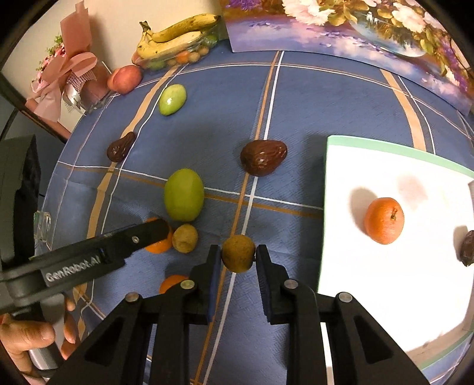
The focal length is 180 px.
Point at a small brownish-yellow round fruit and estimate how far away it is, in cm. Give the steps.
Position in the image: (237, 248)
Edge pixels: (238, 234), (238, 272)
Span in the image = 272 - 234 = 38 px
True span ≈ 2.5 cm
Depth = focal length * true span / span in the image = 180 * 2.5 / 38 = 11.8 cm
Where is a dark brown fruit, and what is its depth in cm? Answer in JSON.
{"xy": [260, 157], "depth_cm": 14.6}
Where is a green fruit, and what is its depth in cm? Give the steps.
Position in the image: (183, 187)
Edge pixels: (184, 168), (184, 221)
Span in the image = 221 - 168 = 53 px
True span ≈ 4.8 cm
Depth = focal length * true span / span in the image = 180 * 4.8 / 53 = 16.3 cm
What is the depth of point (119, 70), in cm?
28.2
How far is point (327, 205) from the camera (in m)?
0.121
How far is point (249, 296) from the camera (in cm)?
14.0
